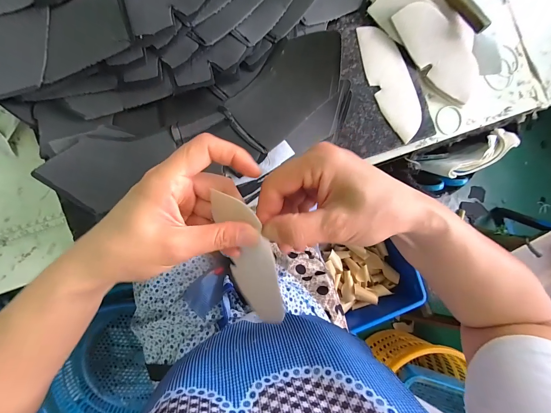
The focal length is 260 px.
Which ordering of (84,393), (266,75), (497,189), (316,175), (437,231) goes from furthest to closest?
(497,189) → (84,393) → (266,75) → (437,231) → (316,175)

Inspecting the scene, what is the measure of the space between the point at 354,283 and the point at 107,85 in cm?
72.9

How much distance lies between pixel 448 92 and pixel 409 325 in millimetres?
1135

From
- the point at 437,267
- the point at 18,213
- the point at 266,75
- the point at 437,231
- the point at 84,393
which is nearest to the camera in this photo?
the point at 437,231

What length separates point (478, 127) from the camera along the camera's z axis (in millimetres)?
414

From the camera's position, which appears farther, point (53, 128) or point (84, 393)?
point (84, 393)

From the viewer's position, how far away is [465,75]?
0.388 m

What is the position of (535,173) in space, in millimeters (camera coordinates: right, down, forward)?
(1276, -164, 1300)

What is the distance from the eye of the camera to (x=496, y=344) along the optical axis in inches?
9.05

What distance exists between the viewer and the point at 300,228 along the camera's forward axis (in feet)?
0.591

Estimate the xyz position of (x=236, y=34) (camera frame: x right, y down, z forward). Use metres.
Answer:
(-0.044, -0.192, 0.294)

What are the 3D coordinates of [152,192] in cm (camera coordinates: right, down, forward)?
(-8.1, -0.9, 17.5)

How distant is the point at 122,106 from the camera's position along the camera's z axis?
29.7cm

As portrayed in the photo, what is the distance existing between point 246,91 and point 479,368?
34.5cm

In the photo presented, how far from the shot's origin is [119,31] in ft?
0.836

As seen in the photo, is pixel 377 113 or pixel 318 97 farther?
pixel 377 113

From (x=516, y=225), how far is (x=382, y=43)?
1.254 metres

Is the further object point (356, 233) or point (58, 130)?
point (58, 130)

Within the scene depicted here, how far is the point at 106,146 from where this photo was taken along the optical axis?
27.9 cm

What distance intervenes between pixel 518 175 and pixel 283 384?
163.3 centimetres

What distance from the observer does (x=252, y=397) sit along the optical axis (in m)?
0.211

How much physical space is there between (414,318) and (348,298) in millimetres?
637

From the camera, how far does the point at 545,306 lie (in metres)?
0.251
